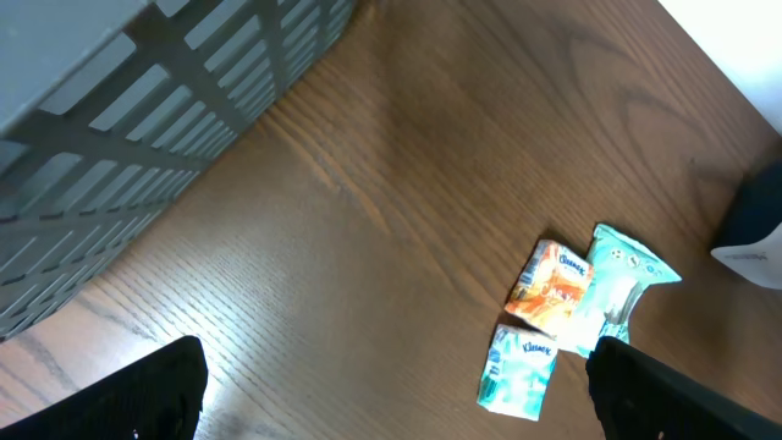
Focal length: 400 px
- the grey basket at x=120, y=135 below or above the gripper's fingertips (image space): above
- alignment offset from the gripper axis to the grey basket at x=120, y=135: 90mm to the left, 40mm up
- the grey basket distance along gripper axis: 59mm
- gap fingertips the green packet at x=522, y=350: 281mm
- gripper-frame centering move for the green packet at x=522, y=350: 112mm to the right, 178mm down
